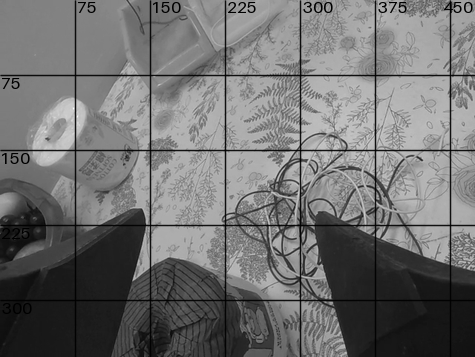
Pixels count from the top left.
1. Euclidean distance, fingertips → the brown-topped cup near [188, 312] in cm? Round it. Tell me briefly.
Something like 9 cm.
